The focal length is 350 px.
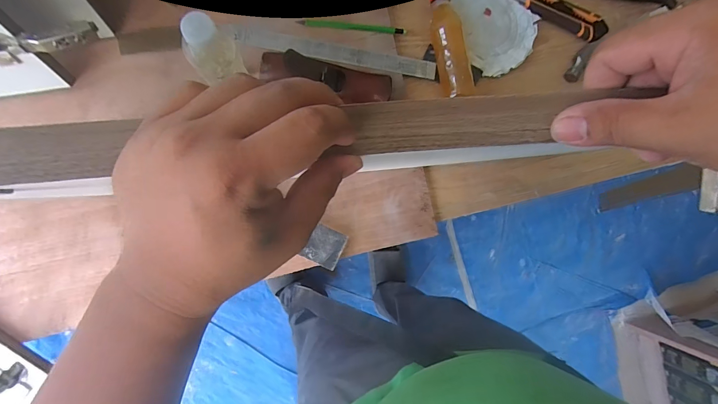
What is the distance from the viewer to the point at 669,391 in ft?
4.086

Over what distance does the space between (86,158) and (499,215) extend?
125.3cm

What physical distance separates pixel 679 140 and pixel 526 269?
4.091 feet

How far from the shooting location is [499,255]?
49.99 inches

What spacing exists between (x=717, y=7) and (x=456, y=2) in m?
0.495

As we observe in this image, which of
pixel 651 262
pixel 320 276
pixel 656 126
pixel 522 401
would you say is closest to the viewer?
pixel 656 126

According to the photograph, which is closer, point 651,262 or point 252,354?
point 252,354

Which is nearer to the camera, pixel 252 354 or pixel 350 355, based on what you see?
pixel 350 355

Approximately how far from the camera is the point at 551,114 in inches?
8.00

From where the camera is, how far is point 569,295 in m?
1.309

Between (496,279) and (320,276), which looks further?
(496,279)

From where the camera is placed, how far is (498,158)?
1.909 ft

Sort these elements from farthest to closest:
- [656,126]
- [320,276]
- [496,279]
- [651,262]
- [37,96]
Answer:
[651,262] > [496,279] > [320,276] > [37,96] > [656,126]

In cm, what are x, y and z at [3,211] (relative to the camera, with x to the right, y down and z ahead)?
(-49.2, 1.3, 48.8)

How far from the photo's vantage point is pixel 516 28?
23.43 inches

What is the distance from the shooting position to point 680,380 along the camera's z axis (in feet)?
3.873

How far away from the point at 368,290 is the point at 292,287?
26.8 cm

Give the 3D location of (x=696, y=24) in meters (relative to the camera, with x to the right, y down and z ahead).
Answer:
(0.146, -0.077, 0.152)

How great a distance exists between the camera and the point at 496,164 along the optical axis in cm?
58.7

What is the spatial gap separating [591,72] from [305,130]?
0.164 metres

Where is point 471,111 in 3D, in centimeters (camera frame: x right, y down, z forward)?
(6.6, -5.2, 20.5)

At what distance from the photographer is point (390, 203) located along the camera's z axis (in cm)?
56.2

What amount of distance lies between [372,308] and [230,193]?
43.74 inches
